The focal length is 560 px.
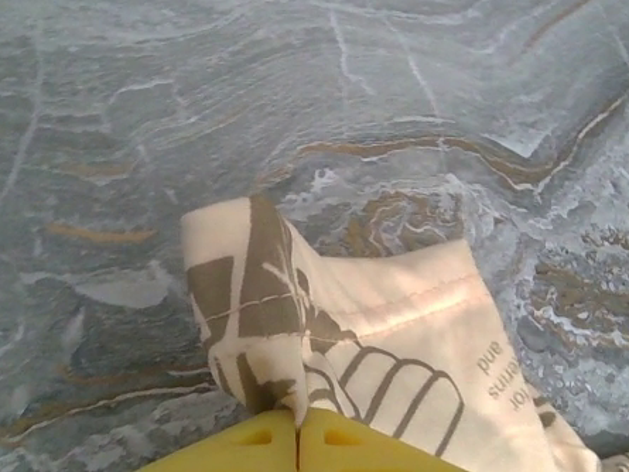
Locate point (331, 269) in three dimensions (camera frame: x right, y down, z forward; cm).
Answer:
(0.5, 0.9, 15.7)

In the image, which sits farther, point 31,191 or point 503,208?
point 503,208

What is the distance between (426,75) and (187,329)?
0.131m

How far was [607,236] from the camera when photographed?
8.96 inches

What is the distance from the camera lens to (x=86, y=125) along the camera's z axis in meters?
0.170

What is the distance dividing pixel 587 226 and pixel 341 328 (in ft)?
0.421

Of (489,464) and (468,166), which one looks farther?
(468,166)

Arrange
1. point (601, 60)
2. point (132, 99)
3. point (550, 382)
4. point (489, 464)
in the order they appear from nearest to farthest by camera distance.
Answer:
point (489, 464)
point (132, 99)
point (550, 382)
point (601, 60)

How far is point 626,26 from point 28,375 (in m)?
0.279

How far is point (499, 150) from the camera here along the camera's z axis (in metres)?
0.219

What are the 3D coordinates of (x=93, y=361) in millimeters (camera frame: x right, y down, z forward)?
(-64, 36, 158)

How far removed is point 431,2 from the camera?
223 mm

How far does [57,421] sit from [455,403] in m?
0.112

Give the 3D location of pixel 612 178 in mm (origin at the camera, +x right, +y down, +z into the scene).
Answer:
(123, -24, 235)

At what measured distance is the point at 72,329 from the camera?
0.158 meters

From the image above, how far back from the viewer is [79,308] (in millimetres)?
160

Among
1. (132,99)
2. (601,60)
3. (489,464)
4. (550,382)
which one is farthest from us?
(601,60)

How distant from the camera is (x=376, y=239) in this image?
0.195m

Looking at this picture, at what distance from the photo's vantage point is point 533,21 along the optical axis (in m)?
0.238

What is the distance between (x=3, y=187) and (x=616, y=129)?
0.238 meters

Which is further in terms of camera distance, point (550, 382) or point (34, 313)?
point (550, 382)

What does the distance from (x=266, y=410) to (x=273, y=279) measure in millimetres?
23

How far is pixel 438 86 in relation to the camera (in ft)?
0.708
